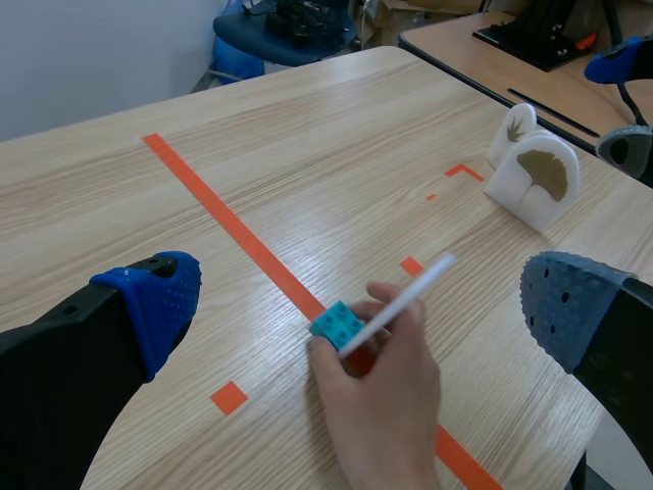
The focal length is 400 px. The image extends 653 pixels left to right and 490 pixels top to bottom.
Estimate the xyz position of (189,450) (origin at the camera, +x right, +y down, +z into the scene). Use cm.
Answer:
(-9.7, 13.6, 27.3)

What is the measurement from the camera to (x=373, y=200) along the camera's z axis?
0.47 meters

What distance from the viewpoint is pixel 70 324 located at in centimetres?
7.0

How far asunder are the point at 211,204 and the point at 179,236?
5.3 cm

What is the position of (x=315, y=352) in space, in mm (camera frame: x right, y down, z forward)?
(-11, 74, 300)

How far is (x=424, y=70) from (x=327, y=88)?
214 millimetres

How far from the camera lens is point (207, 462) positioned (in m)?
0.27

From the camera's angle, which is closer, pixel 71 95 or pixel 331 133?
pixel 331 133

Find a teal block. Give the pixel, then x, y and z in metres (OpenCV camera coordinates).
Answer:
[335,324], at (0.004, 0.057, 0.321)

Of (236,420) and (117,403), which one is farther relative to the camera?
(236,420)

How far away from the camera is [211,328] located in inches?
13.13

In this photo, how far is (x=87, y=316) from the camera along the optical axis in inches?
2.92

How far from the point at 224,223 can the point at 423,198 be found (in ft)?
0.77

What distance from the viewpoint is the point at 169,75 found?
4.678 ft

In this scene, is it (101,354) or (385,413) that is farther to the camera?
(385,413)

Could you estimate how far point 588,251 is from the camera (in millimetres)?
469

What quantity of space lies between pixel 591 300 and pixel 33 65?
1214 mm

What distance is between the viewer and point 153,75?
52.64 inches
